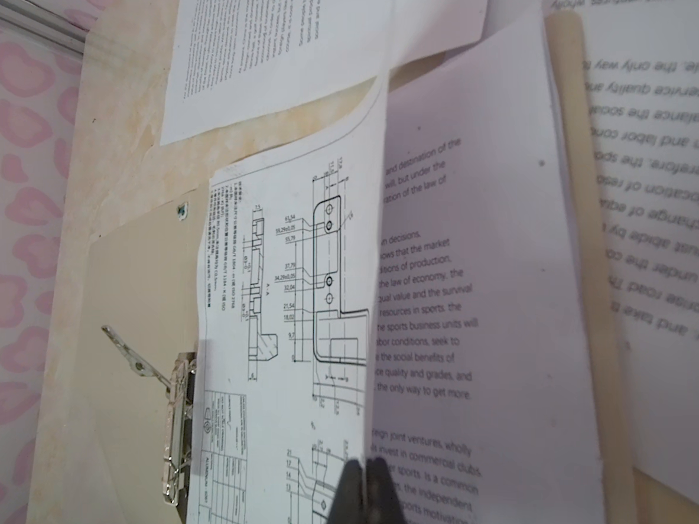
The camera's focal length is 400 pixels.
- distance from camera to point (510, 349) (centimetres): 12.7
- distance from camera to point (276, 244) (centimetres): 21.2
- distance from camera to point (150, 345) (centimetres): 30.9
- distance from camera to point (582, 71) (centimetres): 12.1
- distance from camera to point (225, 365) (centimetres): 23.0
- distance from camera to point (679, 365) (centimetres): 9.9
